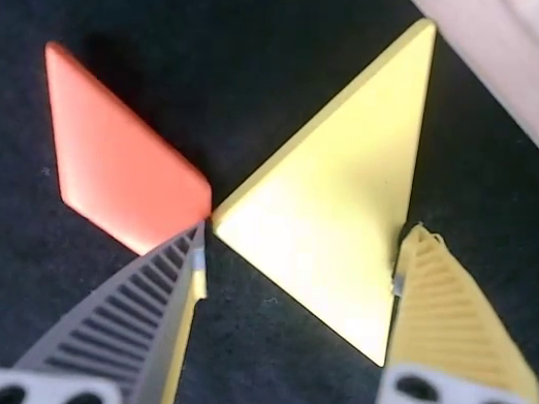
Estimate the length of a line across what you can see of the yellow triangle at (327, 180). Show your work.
Actual span ~ 3.8 cm
Edge pixels: (258, 169), (409, 193)
Span in the image = sqrt((409 - 258)**2 + (193 - 169)**2) = 153 px
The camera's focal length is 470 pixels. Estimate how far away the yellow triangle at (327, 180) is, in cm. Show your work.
Depth = focal length * actual span / span in the image = 470 * 3.8 / 153 = 11.7 cm
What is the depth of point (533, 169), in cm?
11.6
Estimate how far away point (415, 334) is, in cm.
8.8
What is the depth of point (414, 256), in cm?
11.1
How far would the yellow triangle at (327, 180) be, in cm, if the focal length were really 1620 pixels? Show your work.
Depth = focal length * actual span / span in the image = 1620 * 3.8 / 153 = 40.2 cm
